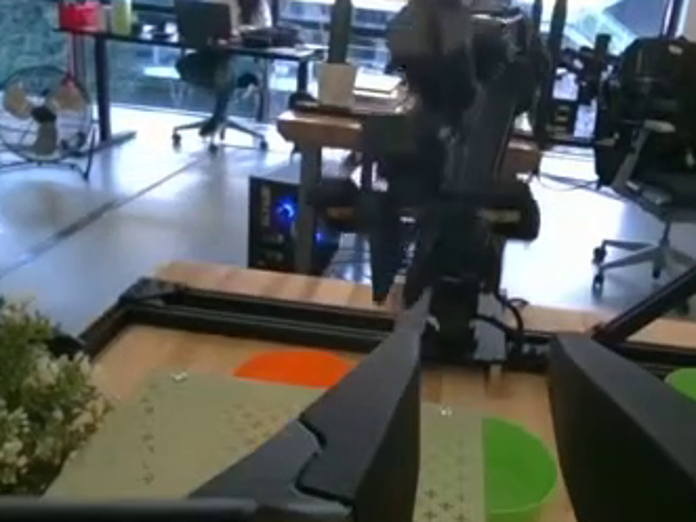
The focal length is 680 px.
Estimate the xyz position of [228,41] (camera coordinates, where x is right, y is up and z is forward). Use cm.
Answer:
(-71.6, 133.6, 421.8)

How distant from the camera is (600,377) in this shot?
0.276ft

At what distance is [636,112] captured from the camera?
275.0 centimetres

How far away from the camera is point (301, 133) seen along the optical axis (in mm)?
2065

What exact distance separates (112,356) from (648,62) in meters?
2.654

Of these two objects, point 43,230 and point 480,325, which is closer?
point 480,325

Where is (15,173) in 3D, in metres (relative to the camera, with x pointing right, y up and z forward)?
(-1.904, 0.507, 4.159)

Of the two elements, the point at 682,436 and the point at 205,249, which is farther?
the point at 205,249

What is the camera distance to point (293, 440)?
0.071m

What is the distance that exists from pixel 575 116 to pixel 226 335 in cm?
238.1

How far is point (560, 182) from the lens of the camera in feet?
12.964

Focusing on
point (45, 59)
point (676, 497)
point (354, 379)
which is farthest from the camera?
point (45, 59)

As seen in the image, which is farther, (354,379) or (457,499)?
(457,499)

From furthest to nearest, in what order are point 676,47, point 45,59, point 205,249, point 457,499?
point 45,59 > point 205,249 > point 676,47 > point 457,499

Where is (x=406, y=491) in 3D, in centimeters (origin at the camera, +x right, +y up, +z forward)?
(0.8, -3.0, 8.8)

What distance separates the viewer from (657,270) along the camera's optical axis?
324.1 cm

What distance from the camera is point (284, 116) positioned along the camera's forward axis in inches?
81.50

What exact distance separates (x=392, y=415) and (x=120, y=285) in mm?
2937

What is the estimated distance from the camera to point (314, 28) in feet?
14.048

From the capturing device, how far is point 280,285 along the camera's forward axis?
936 millimetres

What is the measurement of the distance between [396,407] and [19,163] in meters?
4.769

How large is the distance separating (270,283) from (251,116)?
390.7 cm

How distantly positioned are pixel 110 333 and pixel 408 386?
726 mm
